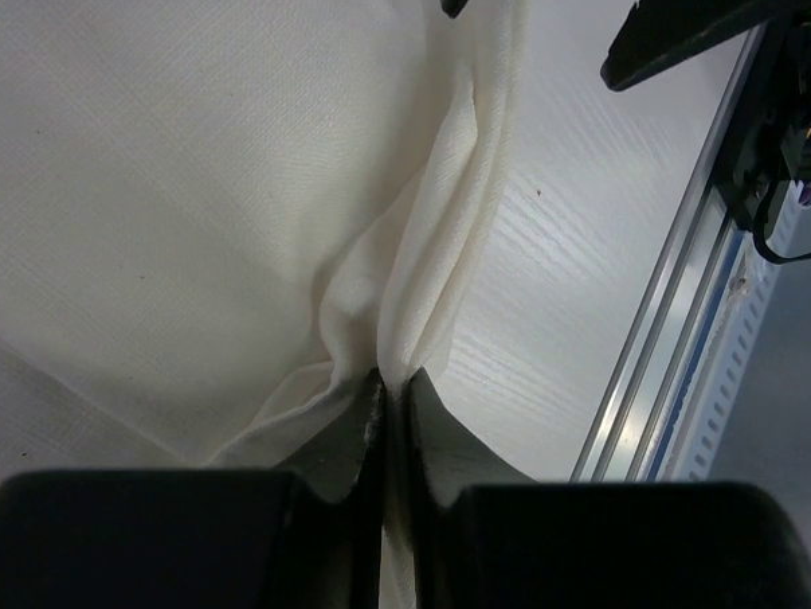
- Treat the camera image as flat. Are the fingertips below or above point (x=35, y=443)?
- In the camera image, the fingertips are above point (x=35, y=443).
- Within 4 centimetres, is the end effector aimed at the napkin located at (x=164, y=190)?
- No
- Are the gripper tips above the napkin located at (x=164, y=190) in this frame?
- No.
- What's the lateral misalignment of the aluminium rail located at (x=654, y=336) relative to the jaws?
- Estimate: 12.7 centimetres right.
